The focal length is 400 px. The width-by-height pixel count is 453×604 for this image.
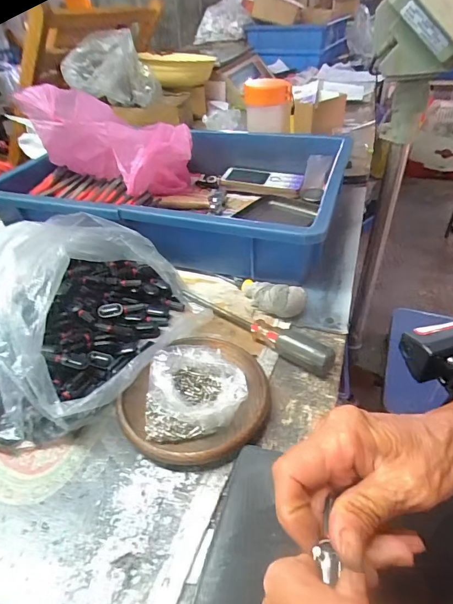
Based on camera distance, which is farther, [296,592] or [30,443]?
[30,443]

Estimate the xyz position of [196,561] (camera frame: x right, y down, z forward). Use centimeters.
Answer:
(-1.8, 15.2, 23.4)

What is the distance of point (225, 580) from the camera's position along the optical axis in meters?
0.216

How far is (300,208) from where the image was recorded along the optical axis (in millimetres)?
546

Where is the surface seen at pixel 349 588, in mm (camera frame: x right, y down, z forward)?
(53, 122, 171)

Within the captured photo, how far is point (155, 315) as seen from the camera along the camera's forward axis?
1.300 feet

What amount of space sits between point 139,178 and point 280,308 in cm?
24.8

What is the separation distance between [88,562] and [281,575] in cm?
13.8

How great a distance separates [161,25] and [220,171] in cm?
88.9

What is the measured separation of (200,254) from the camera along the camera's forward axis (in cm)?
44.1

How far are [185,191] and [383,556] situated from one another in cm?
53.3

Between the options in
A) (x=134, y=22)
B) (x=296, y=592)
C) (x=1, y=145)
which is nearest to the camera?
(x=296, y=592)

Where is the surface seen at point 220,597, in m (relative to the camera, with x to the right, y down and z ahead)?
(-0.003, 0.155, 0.210)

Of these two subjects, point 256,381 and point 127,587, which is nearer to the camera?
point 127,587

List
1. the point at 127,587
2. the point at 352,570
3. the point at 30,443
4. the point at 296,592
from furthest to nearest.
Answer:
the point at 30,443
the point at 127,587
the point at 352,570
the point at 296,592

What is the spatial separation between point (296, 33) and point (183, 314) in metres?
1.312

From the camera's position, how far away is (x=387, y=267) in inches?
60.99

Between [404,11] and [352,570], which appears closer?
[352,570]

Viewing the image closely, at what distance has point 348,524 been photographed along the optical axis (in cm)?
18.9

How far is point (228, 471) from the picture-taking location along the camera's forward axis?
276mm

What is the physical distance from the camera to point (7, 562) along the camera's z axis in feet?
0.786

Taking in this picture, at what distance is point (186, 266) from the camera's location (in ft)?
1.522

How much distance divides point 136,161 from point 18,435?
326 mm
